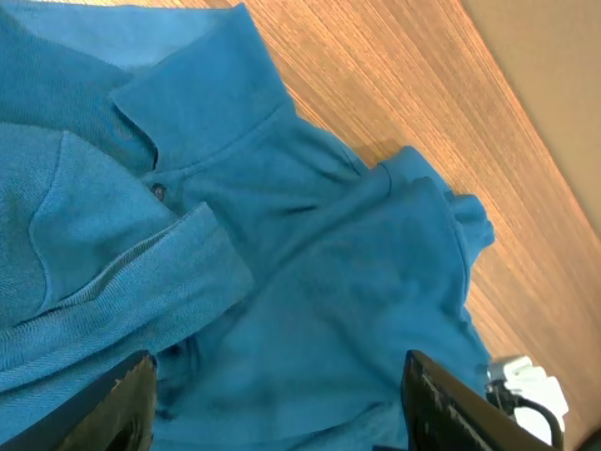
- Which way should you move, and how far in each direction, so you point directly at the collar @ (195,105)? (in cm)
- Left 5.8 centimeters / up 2.5 centimeters.
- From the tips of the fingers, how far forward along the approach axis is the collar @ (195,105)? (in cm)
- 21.3 centimeters.
